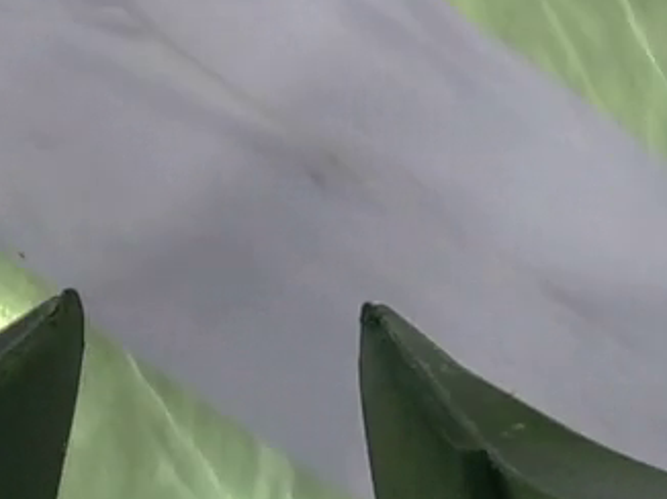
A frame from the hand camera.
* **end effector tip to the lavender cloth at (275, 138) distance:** 202 mm.
